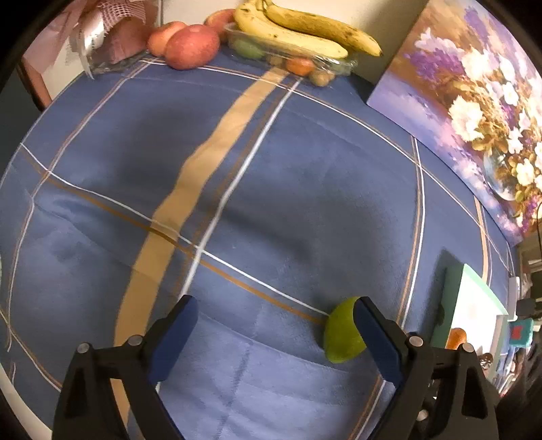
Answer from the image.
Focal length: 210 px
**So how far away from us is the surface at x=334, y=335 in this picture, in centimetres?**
12.8 centimetres from the camera.

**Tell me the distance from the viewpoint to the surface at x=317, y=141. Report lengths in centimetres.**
19.1 centimetres.

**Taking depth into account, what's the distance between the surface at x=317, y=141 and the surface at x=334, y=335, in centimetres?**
Approximately 17.7 centimetres.

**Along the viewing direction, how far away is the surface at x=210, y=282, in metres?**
The depth is 0.140 metres.

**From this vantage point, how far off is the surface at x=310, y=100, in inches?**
8.2 inches or so.

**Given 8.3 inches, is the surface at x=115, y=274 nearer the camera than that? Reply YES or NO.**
YES

